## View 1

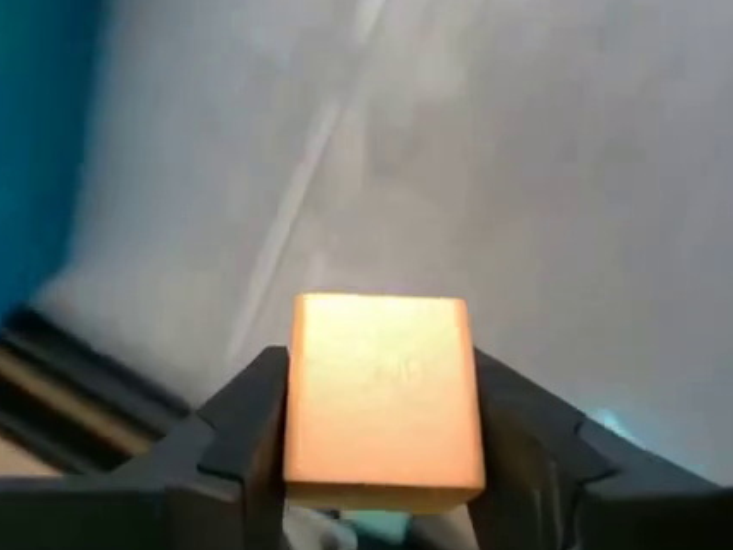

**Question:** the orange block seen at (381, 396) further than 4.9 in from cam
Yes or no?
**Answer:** No

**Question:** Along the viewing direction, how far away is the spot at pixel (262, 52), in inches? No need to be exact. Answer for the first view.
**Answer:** Approx. 8 in

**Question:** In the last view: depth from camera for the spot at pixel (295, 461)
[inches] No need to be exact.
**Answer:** Approx. 3 in

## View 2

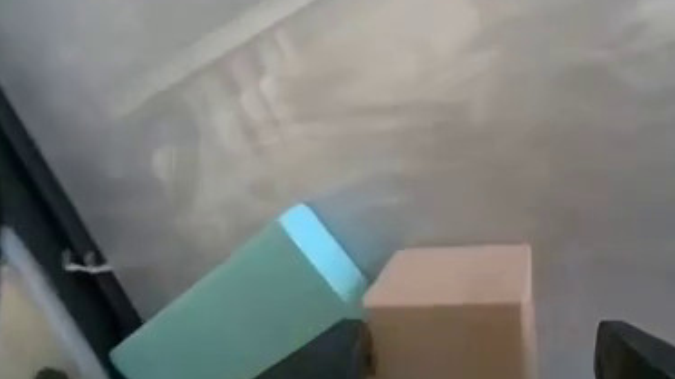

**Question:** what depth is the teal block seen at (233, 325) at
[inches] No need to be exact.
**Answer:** Approx. 5 in

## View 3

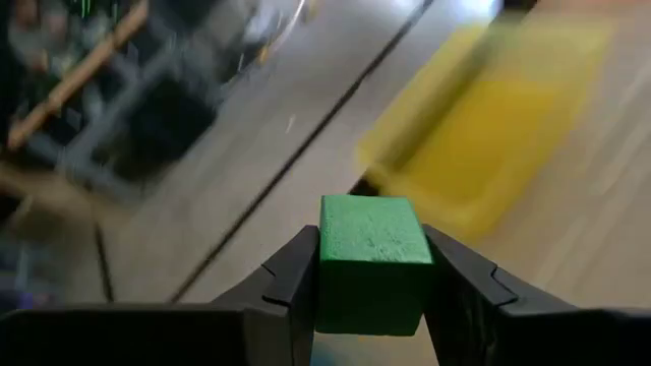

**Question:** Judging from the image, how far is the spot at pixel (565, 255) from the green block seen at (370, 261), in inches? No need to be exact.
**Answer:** Approx. 9 in

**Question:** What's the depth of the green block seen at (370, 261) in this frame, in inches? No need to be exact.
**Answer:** Approx. 3 in

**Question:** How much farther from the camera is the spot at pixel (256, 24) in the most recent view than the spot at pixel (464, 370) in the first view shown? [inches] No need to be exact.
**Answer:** 113 in

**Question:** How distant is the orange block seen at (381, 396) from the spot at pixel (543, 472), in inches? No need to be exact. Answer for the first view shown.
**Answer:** Approx. 1 in

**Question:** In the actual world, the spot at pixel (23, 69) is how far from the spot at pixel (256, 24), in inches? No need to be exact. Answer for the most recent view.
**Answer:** Approx. 68 in

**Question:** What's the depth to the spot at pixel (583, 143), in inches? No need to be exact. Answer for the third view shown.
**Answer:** Approx. 11 in

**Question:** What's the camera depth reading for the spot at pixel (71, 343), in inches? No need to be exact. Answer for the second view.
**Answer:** Approx. 6 in

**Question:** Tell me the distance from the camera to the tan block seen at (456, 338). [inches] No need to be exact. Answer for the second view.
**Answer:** Approx. 4 in

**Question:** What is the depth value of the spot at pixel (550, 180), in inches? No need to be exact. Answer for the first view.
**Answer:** Approx. 8 in

